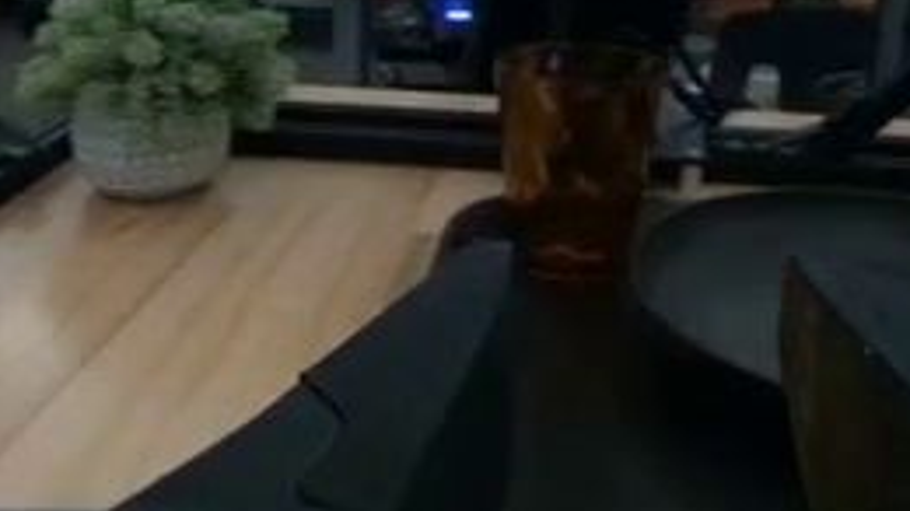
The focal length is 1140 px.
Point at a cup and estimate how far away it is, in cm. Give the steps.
Location: (575, 89)
Edges: (581, 47), (581, 278)
Apparent span = 278 − 47 = 231 px
Physical span ≈ 12.5 cm
Distance from the camera = focal length × physical span / apparent span = 1140 × 12.5 / 231 = 61.7 cm
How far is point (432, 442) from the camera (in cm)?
6.7
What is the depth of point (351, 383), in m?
0.075
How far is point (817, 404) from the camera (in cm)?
9.6
